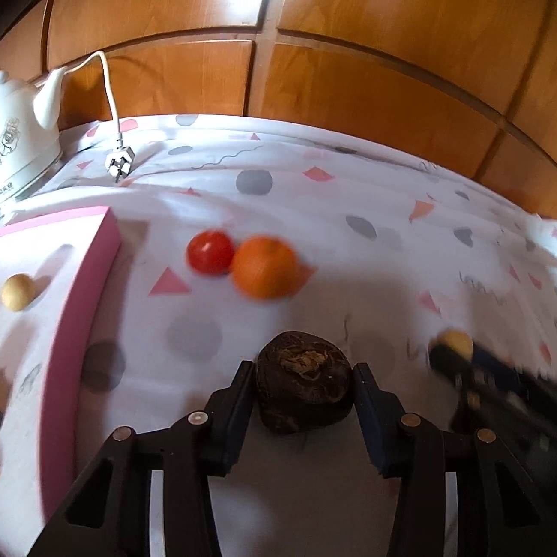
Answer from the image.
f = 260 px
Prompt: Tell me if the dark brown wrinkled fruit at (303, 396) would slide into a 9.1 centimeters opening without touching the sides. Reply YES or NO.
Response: YES

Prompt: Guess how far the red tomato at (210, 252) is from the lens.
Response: 14.6 centimeters

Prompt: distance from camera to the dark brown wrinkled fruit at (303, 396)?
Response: 9.8 centimeters

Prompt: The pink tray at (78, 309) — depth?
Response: 9.8 centimeters

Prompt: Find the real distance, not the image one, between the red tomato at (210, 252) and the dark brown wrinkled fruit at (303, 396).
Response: 9.7 centimeters

